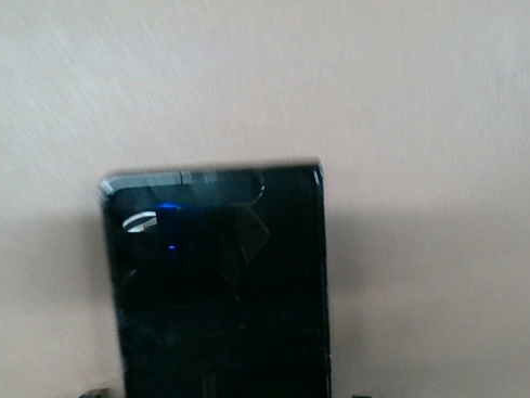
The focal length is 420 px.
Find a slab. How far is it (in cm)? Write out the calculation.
Location: (218, 307)
Edge pixels: (119, 342), (329, 331)
Apparent span = sqrt((329 - 119)^2 + (342 - 331)^2) = 210 px
Actual span: about 7.4 cm
Distance from the camera = focal length * actual span / apparent span = 420 * 7.4 / 210 = 14.8 cm
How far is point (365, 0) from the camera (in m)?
0.14
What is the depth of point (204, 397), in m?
0.15
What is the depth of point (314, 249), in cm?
14.7
